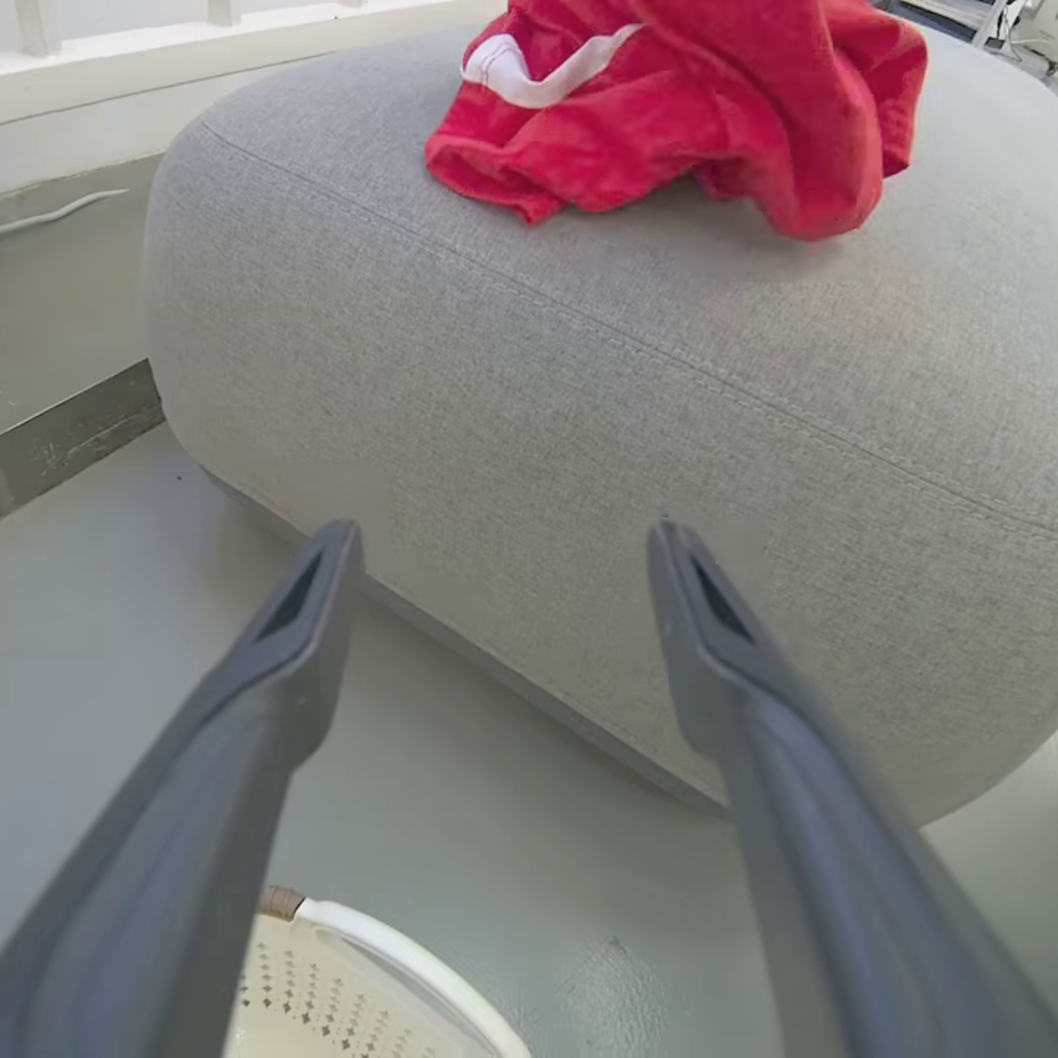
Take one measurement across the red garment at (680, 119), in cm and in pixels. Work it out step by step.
Physical size ~ 22.2 cm
Edges: (444, 119), (913, 119)
Size in the image = 913 - 444 = 469 px
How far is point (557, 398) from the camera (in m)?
0.32
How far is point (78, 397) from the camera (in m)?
0.56
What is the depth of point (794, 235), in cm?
30.4
